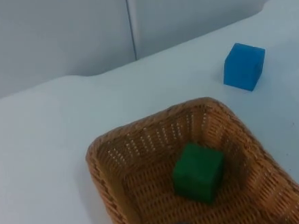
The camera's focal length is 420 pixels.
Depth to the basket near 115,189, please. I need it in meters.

about 0.499 m

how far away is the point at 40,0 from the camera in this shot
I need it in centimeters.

about 61.4 cm

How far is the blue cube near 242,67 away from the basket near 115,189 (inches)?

about 10.8 in

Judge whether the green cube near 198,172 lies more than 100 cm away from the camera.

nope

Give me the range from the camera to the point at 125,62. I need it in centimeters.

about 76.4 cm

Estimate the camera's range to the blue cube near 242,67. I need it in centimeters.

about 62.6 cm

